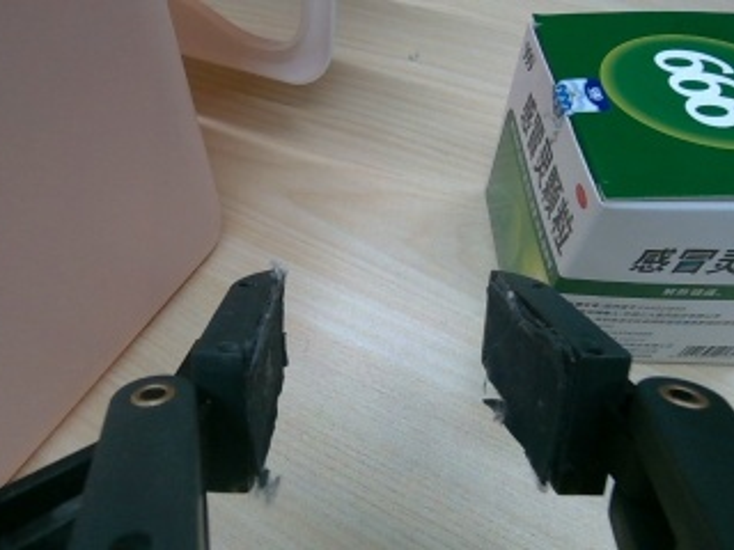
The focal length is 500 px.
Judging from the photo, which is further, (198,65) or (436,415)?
(198,65)

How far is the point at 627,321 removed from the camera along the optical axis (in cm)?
14.9

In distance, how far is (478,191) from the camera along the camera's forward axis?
222 millimetres

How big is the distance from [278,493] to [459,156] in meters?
0.165

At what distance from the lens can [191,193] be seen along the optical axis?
0.170m

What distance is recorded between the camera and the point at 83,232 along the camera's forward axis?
132 mm

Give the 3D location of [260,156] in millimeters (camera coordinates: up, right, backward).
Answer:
(56, -51, -233)

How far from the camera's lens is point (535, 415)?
81mm

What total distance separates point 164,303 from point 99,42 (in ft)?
0.304

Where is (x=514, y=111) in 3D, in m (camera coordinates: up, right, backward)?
(0.057, 0.051, -0.176)

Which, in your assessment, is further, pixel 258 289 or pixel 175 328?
pixel 175 328

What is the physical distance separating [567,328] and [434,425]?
3.57 inches

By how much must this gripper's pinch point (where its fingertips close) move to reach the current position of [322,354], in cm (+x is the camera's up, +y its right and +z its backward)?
(-2.1, -1.8, -6.0)

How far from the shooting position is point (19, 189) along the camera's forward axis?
0.109 metres

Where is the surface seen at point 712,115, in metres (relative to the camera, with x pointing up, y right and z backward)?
(0.040, 0.087, -0.129)

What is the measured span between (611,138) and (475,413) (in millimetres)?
89

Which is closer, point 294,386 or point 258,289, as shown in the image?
point 258,289

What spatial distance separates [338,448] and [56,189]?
107 millimetres

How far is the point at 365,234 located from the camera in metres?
0.205

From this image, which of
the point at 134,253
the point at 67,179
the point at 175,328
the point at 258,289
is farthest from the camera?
the point at 175,328

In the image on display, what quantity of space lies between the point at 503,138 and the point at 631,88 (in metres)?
0.057

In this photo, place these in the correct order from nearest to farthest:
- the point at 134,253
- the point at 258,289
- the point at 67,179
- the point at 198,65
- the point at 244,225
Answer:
1. the point at 258,289
2. the point at 67,179
3. the point at 134,253
4. the point at 244,225
5. the point at 198,65

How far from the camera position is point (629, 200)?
0.114 m

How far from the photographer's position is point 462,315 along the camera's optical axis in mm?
183

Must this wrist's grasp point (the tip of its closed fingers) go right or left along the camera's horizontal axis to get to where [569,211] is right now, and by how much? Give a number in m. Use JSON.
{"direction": "right", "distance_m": 0.049}

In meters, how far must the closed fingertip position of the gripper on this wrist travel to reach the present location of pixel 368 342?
0.065

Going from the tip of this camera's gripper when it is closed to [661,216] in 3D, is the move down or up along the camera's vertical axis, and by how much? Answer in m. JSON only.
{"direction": "up", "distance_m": 0.020}
